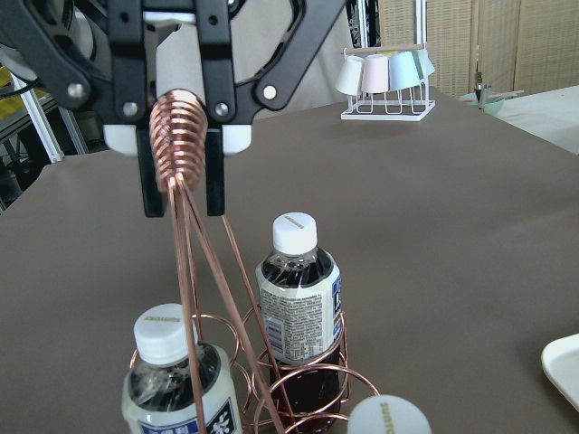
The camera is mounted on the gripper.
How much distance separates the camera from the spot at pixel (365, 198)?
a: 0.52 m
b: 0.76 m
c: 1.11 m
b: 0.76 m
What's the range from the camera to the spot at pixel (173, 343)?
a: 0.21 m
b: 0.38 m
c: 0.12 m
a: 0.21 m
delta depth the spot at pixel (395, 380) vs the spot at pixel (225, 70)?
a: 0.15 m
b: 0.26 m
b: 0.26 m
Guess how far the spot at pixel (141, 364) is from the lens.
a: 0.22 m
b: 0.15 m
a: 0.22 m
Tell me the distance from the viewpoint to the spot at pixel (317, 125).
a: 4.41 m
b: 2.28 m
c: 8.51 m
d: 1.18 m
d: 1.18 m
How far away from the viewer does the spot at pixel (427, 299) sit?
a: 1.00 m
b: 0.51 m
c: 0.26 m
b: 0.51 m
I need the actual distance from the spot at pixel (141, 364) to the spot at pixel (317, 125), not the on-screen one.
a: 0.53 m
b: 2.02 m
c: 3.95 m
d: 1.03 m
d: 1.03 m
